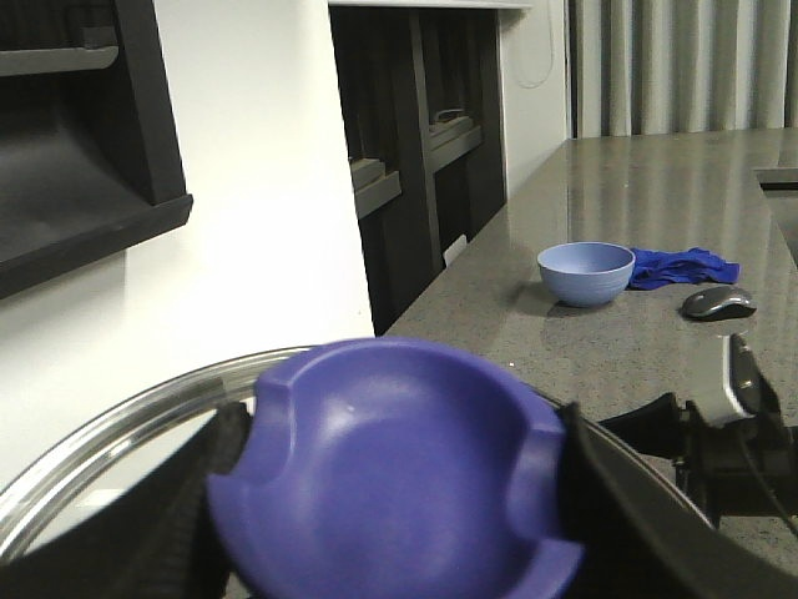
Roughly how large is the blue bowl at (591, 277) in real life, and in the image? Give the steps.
Physical size: about 12.7 cm
Edge pixels: (541, 274), (631, 274)
Size in the image = 631 - 541 = 90 px
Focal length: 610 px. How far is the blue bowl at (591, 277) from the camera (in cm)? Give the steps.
Distance from the camera = focal length * physical size / size in the image = 610 * 12.7 / 90 = 86.1 cm
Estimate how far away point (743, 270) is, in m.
1.00
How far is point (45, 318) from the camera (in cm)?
43.8
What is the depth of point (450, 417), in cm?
10.6
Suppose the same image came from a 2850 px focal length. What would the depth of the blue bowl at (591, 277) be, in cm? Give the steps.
Distance from the camera = focal length * physical size / size in the image = 2850 * 12.7 / 90 = 402.2 cm
